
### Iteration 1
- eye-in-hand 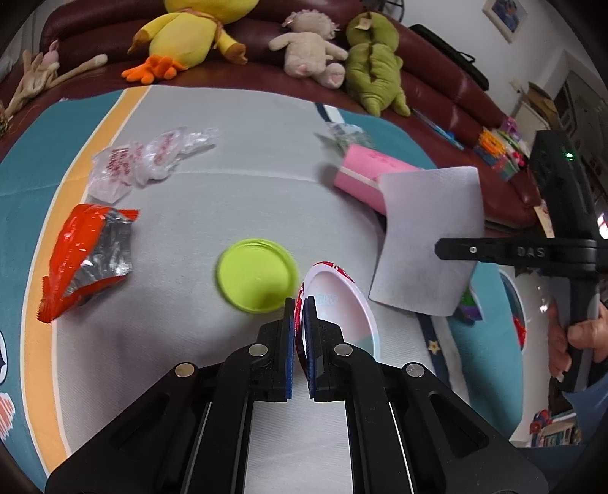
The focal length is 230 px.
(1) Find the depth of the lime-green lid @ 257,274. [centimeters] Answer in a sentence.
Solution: Judging by eye, the lime-green lid @ 257,274 is 16.7 centimeters from the camera.
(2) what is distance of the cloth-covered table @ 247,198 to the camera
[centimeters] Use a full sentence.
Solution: The distance between the camera and the cloth-covered table @ 247,198 comes out to 20.8 centimeters.
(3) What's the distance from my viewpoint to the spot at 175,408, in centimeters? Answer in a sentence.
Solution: Judging by eye, the spot at 175,408 is 4.5 centimeters from the camera.

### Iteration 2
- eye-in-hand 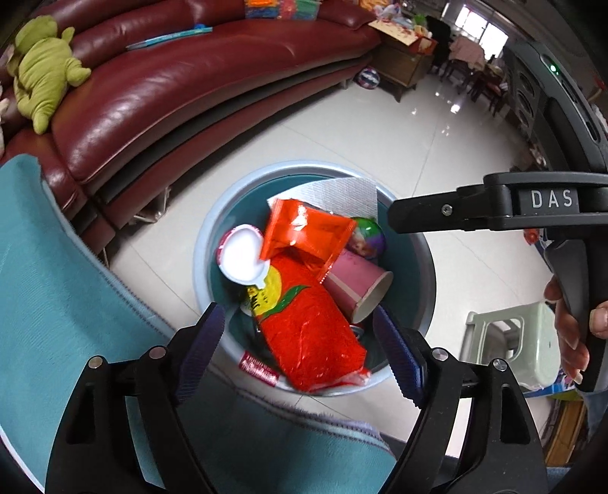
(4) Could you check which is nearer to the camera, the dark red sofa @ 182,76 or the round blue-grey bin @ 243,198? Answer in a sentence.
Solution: When the dark red sofa @ 182,76 and the round blue-grey bin @ 243,198 are compared by distance to the camera, the closer is the round blue-grey bin.
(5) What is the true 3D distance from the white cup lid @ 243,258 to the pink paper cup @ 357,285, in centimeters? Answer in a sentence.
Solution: Between the white cup lid @ 243,258 and the pink paper cup @ 357,285, the distance is 12.0 centimeters.
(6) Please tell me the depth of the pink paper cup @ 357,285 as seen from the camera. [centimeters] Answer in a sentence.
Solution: The pink paper cup @ 357,285 lies at roughly 23.6 centimeters from the camera.
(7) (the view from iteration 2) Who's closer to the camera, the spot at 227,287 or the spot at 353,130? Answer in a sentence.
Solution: Weighing the spot at 227,287 against the spot at 353,130 for camera distance, the nearer is the spot at 227,287.
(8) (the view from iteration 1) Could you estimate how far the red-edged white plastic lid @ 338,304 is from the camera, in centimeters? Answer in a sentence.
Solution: Measured from the camera, the red-edged white plastic lid @ 338,304 is 13.8 centimeters away.
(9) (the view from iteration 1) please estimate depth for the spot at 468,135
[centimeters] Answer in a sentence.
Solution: The range from the camera to the spot at 468,135 is 109.0 centimeters.
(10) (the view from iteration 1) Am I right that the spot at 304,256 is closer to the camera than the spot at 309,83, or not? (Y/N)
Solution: Y.
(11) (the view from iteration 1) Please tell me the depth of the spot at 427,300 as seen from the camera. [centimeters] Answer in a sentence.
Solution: The camera is separated from the spot at 427,300 by 18.6 centimeters.
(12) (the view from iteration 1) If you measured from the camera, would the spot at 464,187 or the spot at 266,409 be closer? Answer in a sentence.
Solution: In the comparison between the spot at 464,187 and the spot at 266,409, the closer to the camera is the spot at 266,409.
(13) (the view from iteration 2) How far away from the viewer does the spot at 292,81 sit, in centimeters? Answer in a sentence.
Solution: Seen from the camera, the spot at 292,81 lies at a depth of 70.5 centimeters.
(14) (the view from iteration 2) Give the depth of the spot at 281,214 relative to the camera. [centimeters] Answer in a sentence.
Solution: Along the camera's viewing axis, the spot at 281,214 is 23.2 centimeters out.
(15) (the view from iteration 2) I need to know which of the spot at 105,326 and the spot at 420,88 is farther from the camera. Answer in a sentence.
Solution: Measured from the camera, the farther of the spot at 105,326 and the spot at 420,88 is the spot at 420,88.
